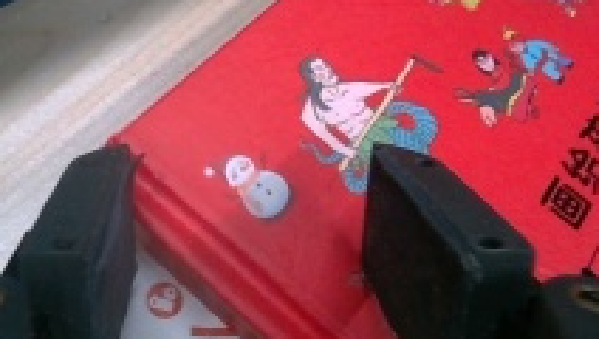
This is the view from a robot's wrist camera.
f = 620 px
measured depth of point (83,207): 75 mm.
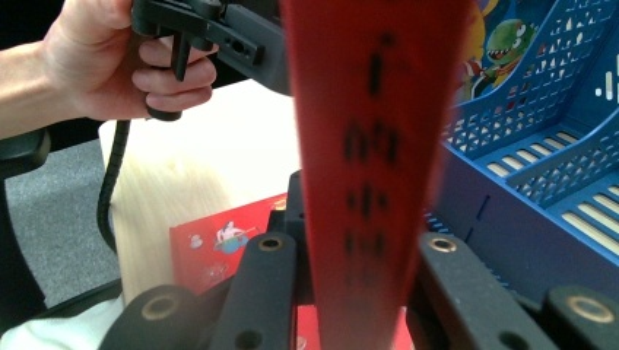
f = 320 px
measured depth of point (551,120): 378 mm.
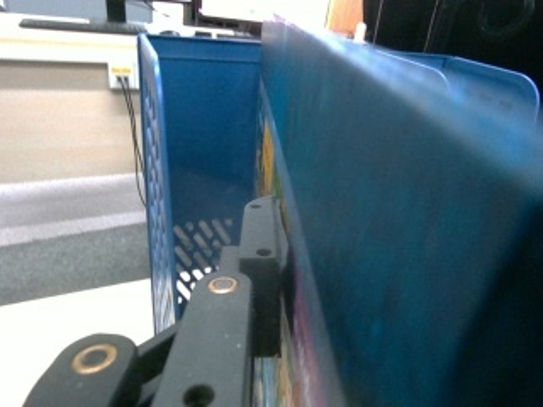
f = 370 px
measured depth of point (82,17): 1663 mm.
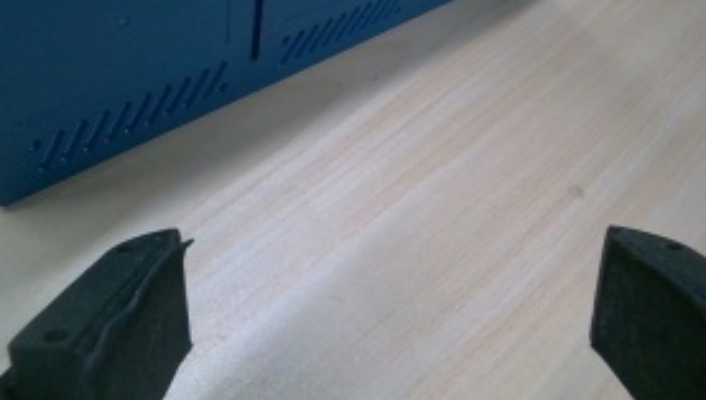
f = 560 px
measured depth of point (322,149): 187 mm.
